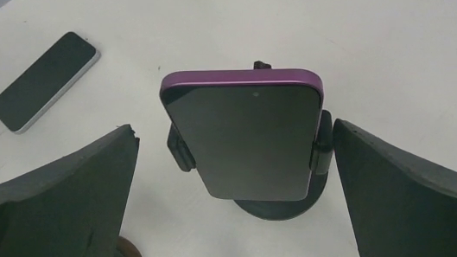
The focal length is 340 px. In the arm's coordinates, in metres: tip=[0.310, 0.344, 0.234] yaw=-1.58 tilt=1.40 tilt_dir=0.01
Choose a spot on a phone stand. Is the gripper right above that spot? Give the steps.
Phone stand: at (276, 208)
Where the gripper would land: (244, 160)
Offset right in the image ≈ 0.017 m
Offset up in the image ≈ 0.004 m
Image right, in the arm's axes = (cos(yaw), sin(yaw)) = (cos(-1.58), sin(-1.58)) = (-0.009, -1.000)
Image up, in the arm's axes = (-sin(yaw), cos(yaw)) = (1.000, -0.009)
Move = offset right × image right + offset up × image up = 0.017 × (-0.009, -1.000) + 0.004 × (1.000, -0.009) = (0.004, -0.017) m
Target = tip + move = (0.310, 0.344) + (0.004, -0.017) = (0.314, 0.327) m
Length of the move = √(0.004² + (-0.017)²) = 0.017 m
Lined up (within 0.02 m)? 0.017 < 0.02, so yes
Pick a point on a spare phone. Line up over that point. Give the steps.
Spare phone: at (44, 82)
Where the gripper would land: (244, 160)
Offset right in the image ≈ -0.277 m
Offset up in the image ≈ 0.167 m
Image right, in the arm's axes = (cos(yaw), sin(yaw)) = (cos(-1.58), sin(-1.58)) = (-0.009, -1.000)
Image up, in the arm's axes = (-sin(yaw), cos(yaw)) = (1.000, -0.009)
Move = offset right × image right + offset up × image up = -0.277 × (-0.009, -1.000) + 0.167 × (1.000, -0.009) = (0.169, 0.275) m
Target = tip + move = (0.310, 0.344) + (0.169, 0.275) = (0.479, 0.619) m
Length of the move = √(0.169² + 0.275²) = 0.323 m
Lined up to begin with (within 0.02 m)? 0.323 ≥ 0.02, so no
